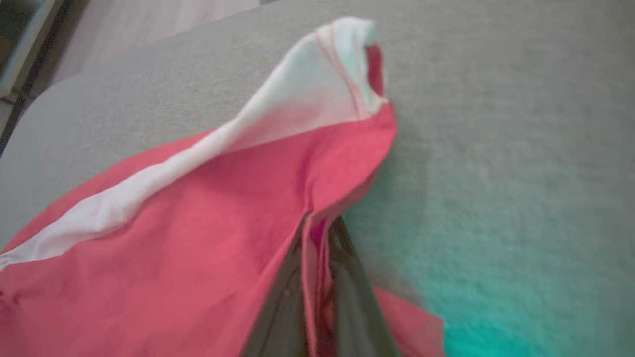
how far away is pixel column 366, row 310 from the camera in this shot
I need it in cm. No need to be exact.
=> 6 cm
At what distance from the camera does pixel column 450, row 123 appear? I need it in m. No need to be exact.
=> 0.09 m
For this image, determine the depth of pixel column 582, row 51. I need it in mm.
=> 84 mm
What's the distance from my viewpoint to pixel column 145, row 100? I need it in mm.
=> 195 mm
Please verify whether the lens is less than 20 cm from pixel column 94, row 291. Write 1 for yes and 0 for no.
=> 1
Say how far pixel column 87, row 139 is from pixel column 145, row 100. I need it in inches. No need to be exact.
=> 3 in
